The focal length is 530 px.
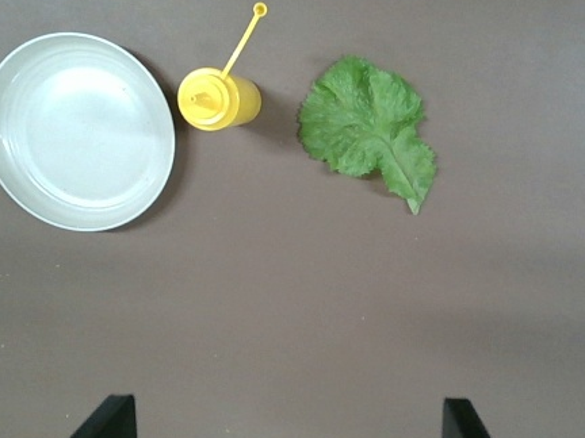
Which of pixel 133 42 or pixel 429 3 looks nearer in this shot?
pixel 429 3

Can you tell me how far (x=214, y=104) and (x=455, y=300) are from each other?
1.109ft

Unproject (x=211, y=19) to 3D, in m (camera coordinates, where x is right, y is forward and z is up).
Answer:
(-0.080, 0.527, 0.199)

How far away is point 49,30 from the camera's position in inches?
21.49

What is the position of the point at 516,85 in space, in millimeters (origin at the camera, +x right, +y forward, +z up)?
(225, 511, 134)

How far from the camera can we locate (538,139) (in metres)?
0.519

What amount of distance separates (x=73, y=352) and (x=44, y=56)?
327mm

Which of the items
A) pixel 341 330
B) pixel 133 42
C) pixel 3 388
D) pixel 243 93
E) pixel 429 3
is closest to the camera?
pixel 243 93

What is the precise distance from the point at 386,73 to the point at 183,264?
29.5 cm

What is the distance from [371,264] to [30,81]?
0.399 meters

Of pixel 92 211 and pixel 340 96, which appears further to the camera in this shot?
pixel 92 211

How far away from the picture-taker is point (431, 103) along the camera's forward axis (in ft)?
1.717

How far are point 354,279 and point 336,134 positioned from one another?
0.158 meters

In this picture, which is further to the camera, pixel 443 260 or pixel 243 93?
pixel 443 260

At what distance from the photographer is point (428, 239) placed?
551 mm

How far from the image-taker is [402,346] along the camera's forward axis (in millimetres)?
578

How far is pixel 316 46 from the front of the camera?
0.523 m

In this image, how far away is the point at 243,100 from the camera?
0.439m

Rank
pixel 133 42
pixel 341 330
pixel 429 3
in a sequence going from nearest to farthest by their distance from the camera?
pixel 429 3 → pixel 133 42 → pixel 341 330

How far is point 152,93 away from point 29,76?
130mm

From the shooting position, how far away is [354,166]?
0.524 meters

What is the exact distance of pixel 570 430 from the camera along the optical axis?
0.580 meters

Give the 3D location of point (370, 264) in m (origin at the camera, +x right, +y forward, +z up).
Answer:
(0.084, 0.563, -0.049)
